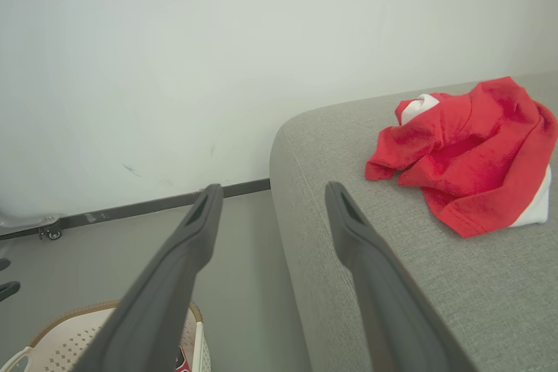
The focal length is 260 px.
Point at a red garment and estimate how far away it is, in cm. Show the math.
Pixel: (470, 150)
Opposite edges: (448, 95), (480, 234)
Apparent size = √((480 − 448)² + (234 − 95)²) = 143 px
Physical size ≈ 13.2 cm
Depth = focal length × physical size ÷ apparent size = 260 × 13.2 ÷ 143 = 24.0 cm
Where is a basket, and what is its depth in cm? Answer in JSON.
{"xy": [55, 349], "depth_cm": 44.0}
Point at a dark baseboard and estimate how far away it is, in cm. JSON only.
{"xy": [99, 216], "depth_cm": 89.5}
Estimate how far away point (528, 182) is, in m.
0.200
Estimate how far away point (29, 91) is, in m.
0.653
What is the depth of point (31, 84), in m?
0.644
